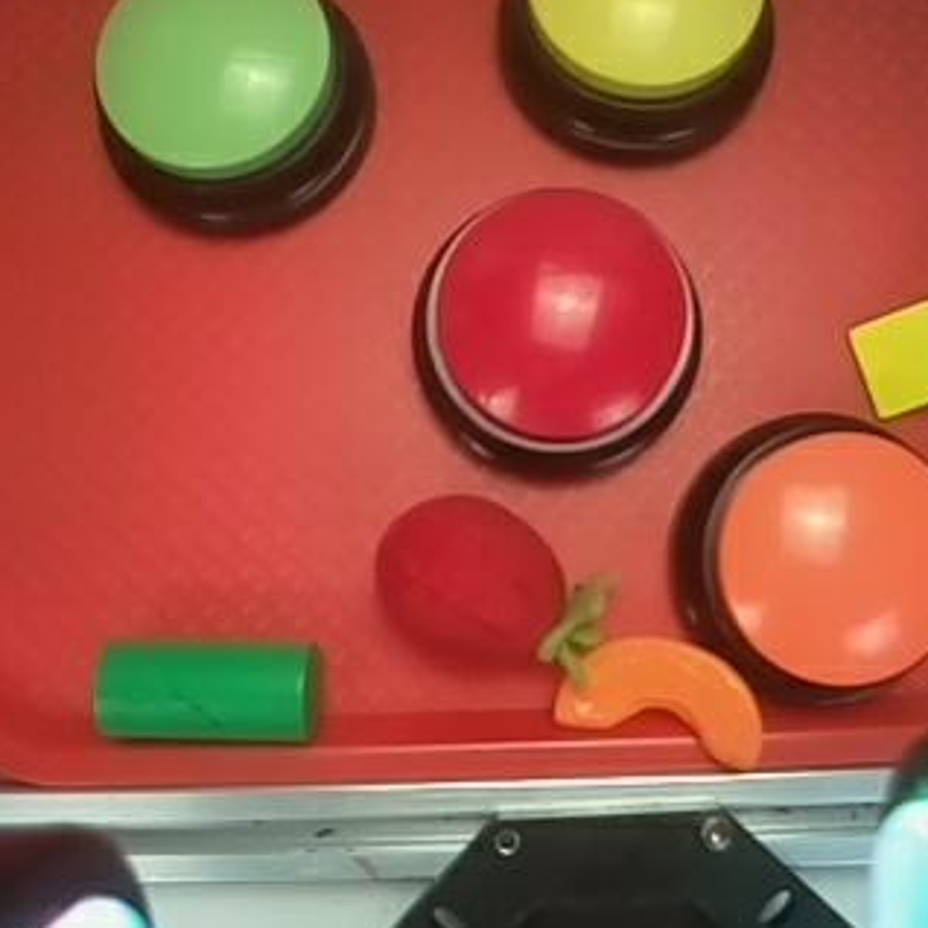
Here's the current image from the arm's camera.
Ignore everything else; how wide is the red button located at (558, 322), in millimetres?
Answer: 78mm
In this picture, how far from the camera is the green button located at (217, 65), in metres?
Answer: 0.269m
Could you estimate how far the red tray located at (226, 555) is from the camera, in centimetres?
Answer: 29.1cm
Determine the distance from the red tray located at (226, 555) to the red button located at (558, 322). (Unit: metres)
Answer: 0.122m
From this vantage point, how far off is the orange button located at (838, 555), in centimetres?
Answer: 26.4cm
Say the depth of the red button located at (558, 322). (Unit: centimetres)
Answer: 26.2cm
